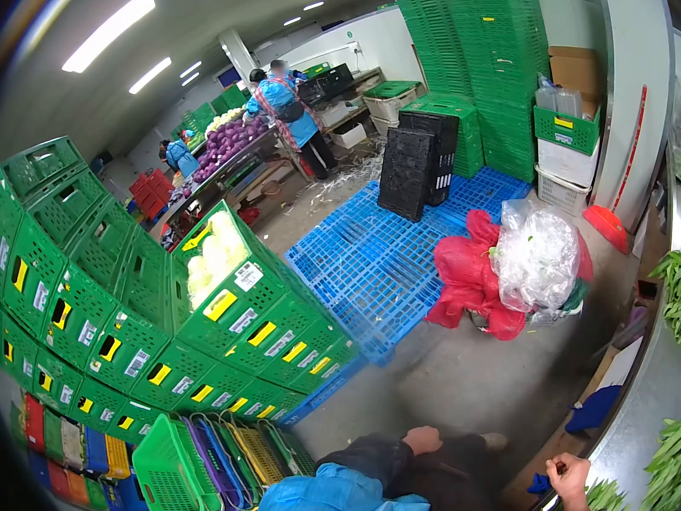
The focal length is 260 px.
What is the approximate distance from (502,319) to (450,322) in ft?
1.60

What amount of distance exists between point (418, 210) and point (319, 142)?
73.75 inches

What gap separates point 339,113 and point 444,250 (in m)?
2.78

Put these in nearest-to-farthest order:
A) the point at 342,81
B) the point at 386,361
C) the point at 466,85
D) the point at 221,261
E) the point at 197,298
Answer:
the point at 197,298 < the point at 221,261 < the point at 386,361 < the point at 466,85 < the point at 342,81

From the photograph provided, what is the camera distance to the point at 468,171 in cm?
194.0

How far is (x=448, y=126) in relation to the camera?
5.023ft

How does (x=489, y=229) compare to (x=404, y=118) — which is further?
(x=404, y=118)

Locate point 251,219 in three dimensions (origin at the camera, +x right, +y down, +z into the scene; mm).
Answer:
(-1156, -463, 3225)

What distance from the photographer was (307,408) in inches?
55.48

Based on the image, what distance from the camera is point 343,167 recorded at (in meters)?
3.11

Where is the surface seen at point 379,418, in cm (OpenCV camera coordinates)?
(18.3, 85.8, 118.1)

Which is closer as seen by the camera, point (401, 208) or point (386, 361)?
point (386, 361)

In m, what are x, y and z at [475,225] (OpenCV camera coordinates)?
(0.689, -0.156, 1.220)

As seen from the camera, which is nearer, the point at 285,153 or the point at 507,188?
the point at 507,188

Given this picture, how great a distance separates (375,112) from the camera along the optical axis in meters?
2.93

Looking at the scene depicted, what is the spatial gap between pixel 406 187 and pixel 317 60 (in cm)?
356.9

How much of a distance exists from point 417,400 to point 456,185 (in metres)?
1.62

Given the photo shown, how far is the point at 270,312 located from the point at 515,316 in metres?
0.98

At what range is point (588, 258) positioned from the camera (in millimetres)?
911

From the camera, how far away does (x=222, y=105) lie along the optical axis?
24.355ft

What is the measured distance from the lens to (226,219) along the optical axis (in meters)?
1.11

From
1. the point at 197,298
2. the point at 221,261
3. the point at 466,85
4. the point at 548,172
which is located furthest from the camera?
the point at 466,85

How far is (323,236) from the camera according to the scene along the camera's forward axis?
7.026 feet
